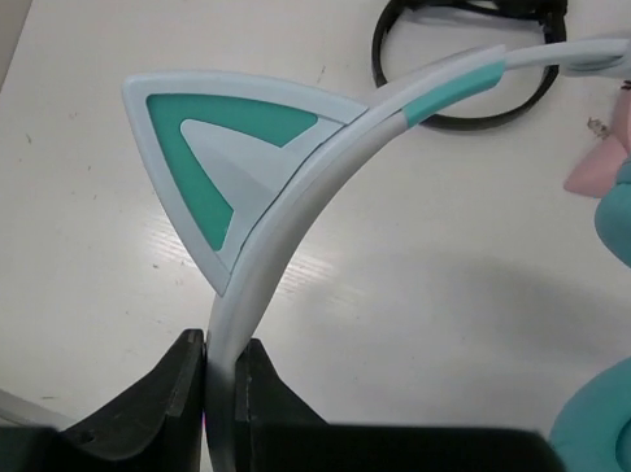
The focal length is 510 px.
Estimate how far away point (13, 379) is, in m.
0.487
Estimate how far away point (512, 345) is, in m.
0.416
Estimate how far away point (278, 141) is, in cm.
10.9
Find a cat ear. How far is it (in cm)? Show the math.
Location: (223, 139)
Endpoints: (134, 76), (280, 190)
Apparent size = sqrt((280 - 134)^2 + (190 - 76)^2) = 185 px
Real size: about 3.9 cm
Depth = focal length * real size / apparent size = 510 * 3.9 / 185 = 10.8 cm
